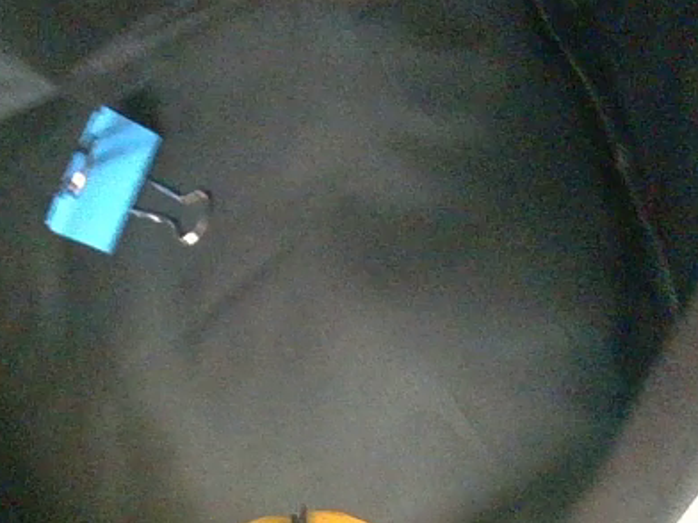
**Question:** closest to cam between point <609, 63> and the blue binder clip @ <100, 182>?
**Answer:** point <609, 63>

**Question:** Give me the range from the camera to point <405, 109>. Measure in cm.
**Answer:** 26.0

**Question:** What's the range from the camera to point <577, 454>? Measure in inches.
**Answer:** 8.3

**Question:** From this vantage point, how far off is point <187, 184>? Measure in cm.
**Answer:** 28.7

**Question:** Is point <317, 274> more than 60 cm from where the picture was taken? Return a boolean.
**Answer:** False

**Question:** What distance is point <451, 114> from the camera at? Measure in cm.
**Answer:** 25.4

